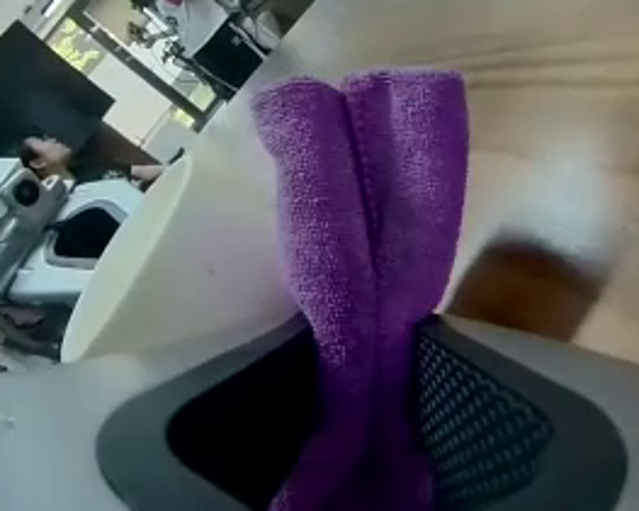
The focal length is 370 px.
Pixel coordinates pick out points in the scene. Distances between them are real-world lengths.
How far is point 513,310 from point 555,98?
93 mm

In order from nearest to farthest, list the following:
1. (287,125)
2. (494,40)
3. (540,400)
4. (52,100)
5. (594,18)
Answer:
(540,400), (287,125), (594,18), (494,40), (52,100)

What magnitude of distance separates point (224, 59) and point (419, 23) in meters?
1.997

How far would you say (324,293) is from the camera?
0.103 meters

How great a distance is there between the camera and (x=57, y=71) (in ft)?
5.235

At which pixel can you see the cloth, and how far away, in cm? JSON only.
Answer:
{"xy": [365, 302], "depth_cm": 10.2}

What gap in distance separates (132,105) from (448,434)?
17.542 ft

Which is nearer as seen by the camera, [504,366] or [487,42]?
[504,366]

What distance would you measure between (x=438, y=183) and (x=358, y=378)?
0.058 meters

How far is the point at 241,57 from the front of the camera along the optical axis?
1.902m

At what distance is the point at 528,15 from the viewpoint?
0.158m

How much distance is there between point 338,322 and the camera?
0.103 m

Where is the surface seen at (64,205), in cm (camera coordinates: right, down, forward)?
(-17.9, -2.5, 23.7)

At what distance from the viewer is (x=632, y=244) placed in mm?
89

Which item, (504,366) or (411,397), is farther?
(411,397)

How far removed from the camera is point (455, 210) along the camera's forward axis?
99 millimetres

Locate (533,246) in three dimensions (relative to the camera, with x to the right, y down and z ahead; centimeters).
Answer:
(7.3, 0.0, 11.6)

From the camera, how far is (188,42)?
1819 millimetres
